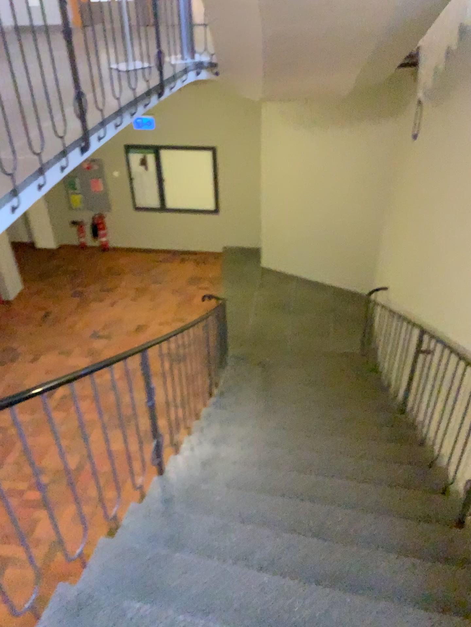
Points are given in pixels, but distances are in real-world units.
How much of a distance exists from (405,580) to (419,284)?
2.77m

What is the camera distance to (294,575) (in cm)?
212

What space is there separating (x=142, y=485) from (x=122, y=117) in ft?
8.88

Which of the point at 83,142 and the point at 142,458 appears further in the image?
the point at 83,142

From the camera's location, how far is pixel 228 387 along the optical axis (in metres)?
4.81

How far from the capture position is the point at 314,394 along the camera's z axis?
4.76 meters

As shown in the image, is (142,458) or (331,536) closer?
(331,536)

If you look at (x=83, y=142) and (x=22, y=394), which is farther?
(x=83, y=142)

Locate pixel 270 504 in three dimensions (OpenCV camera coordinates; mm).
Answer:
(182, 1020, 2688)

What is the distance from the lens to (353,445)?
361cm

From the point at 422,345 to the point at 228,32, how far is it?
267 centimetres

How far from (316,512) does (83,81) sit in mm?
2871

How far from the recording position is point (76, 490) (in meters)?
2.00

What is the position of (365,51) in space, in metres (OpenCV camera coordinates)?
(0.95, -1.85, 3.77)

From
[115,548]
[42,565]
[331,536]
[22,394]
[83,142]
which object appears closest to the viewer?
[22,394]

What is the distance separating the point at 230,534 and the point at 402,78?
427 cm

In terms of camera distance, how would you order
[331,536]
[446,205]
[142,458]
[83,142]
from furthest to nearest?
[446,205] > [83,142] > [142,458] > [331,536]

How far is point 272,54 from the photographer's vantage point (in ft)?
12.3

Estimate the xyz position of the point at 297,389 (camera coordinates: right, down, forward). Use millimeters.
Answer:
(583, 774, 4883)

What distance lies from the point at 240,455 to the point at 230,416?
2.47 ft

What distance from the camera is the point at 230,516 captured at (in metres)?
2.52

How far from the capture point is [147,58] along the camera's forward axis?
13.6 ft

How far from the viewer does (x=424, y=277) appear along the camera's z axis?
171 inches
